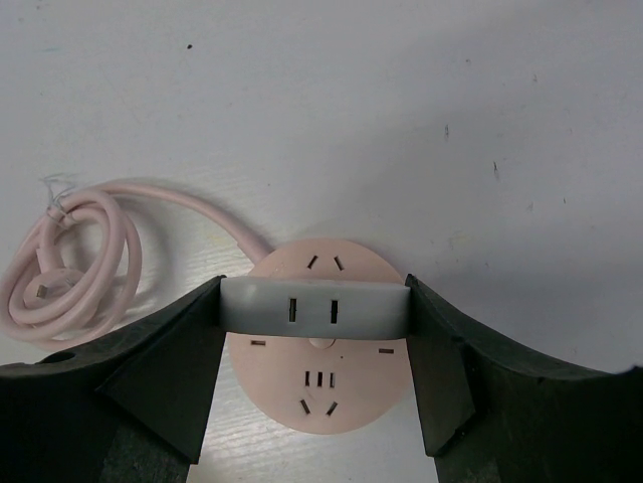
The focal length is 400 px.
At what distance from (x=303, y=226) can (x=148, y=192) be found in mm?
95

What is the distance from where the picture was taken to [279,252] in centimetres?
20.8

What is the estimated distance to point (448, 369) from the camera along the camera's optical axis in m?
0.097

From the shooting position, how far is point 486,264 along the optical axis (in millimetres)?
229

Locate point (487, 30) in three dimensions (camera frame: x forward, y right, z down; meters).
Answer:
(0.241, 0.098, -0.129)

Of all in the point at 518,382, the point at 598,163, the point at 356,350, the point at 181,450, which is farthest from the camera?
the point at 598,163

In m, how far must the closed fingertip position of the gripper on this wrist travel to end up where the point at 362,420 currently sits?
0.090

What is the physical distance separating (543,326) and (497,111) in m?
0.129

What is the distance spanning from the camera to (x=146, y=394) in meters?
0.087

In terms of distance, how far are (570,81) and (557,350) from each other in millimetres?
160

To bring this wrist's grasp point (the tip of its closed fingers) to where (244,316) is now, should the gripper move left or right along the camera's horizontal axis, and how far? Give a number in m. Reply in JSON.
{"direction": "left", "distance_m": 0.022}

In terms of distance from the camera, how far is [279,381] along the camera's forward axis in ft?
0.662

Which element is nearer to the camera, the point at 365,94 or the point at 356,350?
the point at 356,350

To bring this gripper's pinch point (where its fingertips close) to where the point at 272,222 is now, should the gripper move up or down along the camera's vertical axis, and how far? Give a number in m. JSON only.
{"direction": "up", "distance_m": 0.028}

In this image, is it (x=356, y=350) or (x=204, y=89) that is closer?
(x=356, y=350)

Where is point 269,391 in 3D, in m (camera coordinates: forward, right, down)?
(0.202, -0.030, 0.078)

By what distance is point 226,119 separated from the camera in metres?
0.245

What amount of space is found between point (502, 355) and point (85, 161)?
0.263 meters

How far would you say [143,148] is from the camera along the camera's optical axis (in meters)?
0.246

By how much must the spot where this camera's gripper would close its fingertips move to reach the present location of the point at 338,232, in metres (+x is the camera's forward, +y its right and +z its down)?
(0.086, 0.011, -0.022)

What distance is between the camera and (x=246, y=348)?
0.671ft

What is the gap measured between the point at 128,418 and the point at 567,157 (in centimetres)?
25.2

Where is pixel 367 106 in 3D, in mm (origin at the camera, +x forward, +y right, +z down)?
(241, 23, -81)

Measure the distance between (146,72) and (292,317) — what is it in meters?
0.208

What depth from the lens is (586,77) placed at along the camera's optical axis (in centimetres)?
23.6

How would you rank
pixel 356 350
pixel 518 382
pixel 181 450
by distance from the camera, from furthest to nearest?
1. pixel 356 350
2. pixel 181 450
3. pixel 518 382
